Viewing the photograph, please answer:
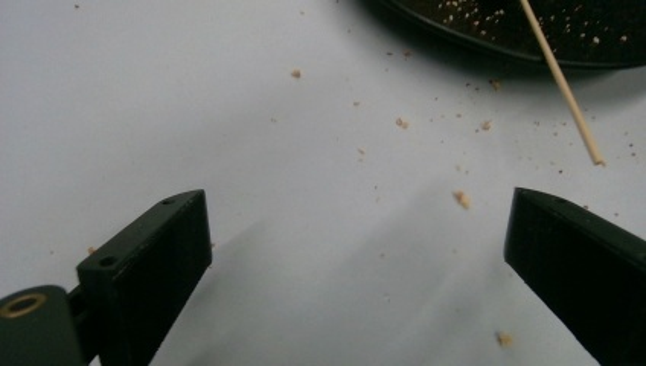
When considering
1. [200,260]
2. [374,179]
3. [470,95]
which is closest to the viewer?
[200,260]

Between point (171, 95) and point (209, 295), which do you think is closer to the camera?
point (209, 295)

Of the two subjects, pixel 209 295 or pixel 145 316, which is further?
pixel 209 295

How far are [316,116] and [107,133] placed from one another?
0.281 feet

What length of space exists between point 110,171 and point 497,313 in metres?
0.146

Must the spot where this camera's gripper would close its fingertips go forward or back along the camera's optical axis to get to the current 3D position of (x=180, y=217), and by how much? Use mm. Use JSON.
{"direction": "back", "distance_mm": 38}

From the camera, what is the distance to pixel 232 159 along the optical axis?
0.428 feet

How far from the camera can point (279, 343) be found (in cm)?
9.9

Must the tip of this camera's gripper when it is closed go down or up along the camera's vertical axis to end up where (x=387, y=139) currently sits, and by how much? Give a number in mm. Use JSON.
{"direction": "up", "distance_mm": 25}

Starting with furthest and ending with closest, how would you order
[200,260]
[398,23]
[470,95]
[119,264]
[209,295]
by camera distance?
[398,23] > [470,95] > [209,295] > [200,260] > [119,264]

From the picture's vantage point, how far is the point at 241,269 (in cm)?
10.9

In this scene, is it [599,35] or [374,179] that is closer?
[374,179]

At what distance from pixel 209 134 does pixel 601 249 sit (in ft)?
0.419

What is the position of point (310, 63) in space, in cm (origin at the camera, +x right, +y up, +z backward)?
(-0.6, 5.8, -16.1)

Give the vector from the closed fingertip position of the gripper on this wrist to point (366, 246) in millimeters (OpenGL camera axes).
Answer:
(5, -16, -4)

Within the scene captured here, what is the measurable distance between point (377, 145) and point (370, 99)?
0.084 feet

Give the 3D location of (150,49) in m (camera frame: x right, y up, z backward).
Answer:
(-0.083, 0.064, -0.158)

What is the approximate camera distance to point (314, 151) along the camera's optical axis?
5.31 inches

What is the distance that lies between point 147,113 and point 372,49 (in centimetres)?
11.1

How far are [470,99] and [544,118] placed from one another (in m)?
0.035

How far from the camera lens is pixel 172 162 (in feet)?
0.420

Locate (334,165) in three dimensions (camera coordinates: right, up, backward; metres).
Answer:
(0.005, 0.007, -0.132)

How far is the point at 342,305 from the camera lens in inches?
4.15

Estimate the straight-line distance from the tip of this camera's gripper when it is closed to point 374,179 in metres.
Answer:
0.022

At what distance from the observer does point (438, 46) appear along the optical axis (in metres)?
0.174

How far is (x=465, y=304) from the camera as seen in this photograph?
4.26 inches

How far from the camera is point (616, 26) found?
0.556ft
